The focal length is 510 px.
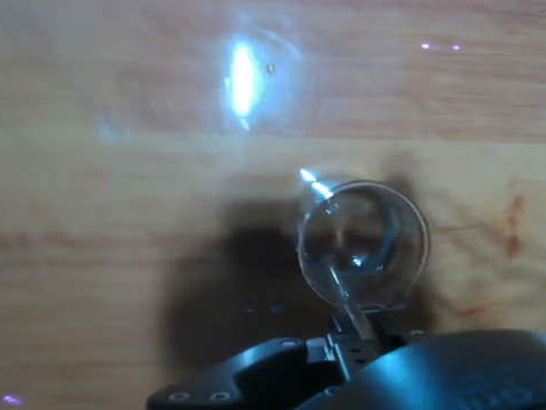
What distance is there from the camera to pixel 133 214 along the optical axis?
40.0 cm

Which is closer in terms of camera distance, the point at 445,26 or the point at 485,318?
the point at 445,26

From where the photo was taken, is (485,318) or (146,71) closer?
(146,71)

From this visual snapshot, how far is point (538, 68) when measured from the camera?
0.398m

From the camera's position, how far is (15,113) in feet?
1.270

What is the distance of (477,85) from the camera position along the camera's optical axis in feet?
1.307

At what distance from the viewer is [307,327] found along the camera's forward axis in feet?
1.374

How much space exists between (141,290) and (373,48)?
26.0 cm

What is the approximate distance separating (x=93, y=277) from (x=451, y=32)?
1.094 ft

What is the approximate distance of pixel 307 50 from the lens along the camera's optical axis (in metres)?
0.390

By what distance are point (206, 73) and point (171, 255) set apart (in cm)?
14.3

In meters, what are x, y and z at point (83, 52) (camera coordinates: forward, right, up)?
(0.384, -0.141, 0.113)

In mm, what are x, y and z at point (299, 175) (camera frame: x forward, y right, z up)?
(402, 21, 23)

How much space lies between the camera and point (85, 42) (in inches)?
15.09

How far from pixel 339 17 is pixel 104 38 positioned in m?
0.176

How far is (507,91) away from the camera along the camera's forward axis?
400 millimetres

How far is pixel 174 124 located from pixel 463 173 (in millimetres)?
229

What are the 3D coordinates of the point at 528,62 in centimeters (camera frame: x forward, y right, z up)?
(39.7, 19.6, 11.0)

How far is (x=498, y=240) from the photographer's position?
1.367 feet

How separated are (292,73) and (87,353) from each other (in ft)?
0.898

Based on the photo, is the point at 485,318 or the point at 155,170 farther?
the point at 485,318
